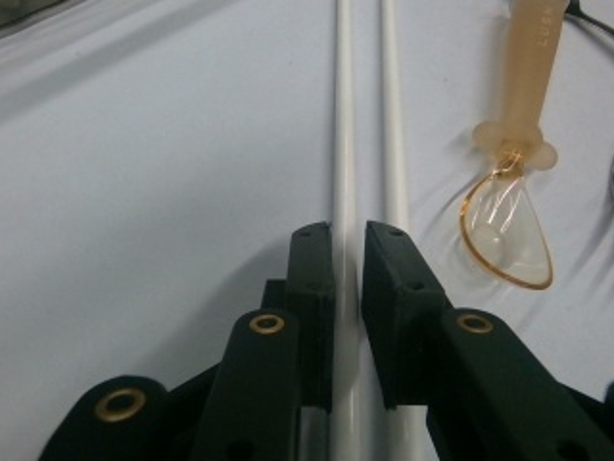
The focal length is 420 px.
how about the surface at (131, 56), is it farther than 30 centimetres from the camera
No
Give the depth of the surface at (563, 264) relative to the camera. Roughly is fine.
About 12 centimetres
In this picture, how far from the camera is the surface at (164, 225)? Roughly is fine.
About 11 centimetres
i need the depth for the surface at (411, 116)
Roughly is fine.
About 14 centimetres
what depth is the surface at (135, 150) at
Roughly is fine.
About 12 centimetres
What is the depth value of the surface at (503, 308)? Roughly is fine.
About 12 centimetres
